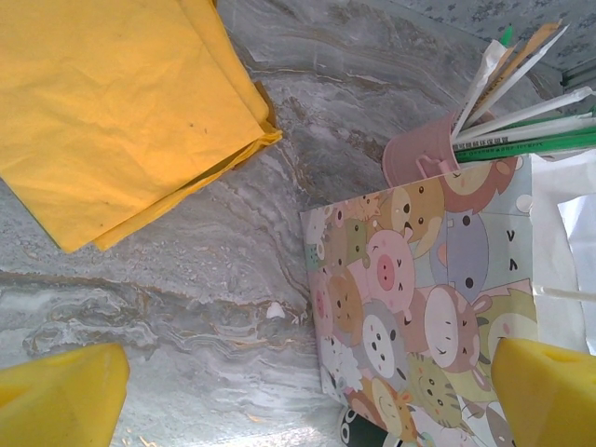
> In this picture, how far from the camera is the surface at 244,166 in cm?
40.2 centimeters
> Which is closest to the camera between the surface at 333,177 and the surface at 448,128?
the surface at 448,128
> Compare the surface at 42,243 with the surface at 431,323: which one is closer to the camera?
the surface at 431,323
> What's the distance from my viewpoint to the surface at 122,256 in cm?
34.1 centimeters
> how far apart the surface at 42,243 and the surface at 333,177
Give it in cm.
30.7 centimeters
